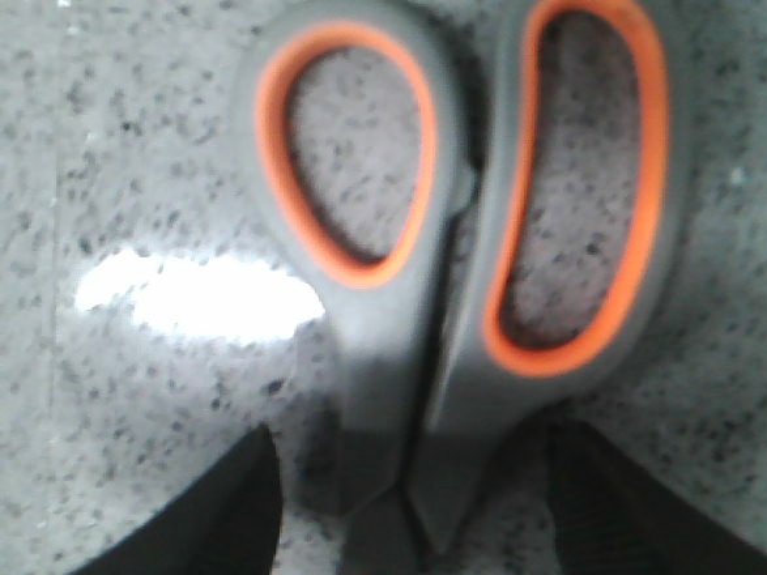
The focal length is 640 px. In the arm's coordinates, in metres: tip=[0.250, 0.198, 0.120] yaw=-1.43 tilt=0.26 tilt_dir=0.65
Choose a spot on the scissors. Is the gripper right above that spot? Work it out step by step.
Scissors: at (431, 405)
Spot straight below the gripper: (430, 461)
Error right in the picture ≈ 0.001 m
Error up in the picture ≈ 0.011 m
Picture right, in the arm's axes = (cos(yaw), sin(yaw)) = (cos(-1.43), sin(-1.43)) = (0.140, -0.990)
Picture up, in the arm's axes = (-sin(yaw), cos(yaw)) = (0.990, 0.140)
Move = error right · picture right + error up · picture up = 0.001 · (0.140, -0.990) + 0.011 · (0.990, 0.140) = (0.011, 0.001) m
Goal = tip + move = (0.250, 0.198) + (0.011, 0.001) = (0.261, 0.199) m
Length of the move = √(0.011² + 0.001²) = 0.011 m
Lined up (within 0.02 m)? 0.011 < 0.02, so yes
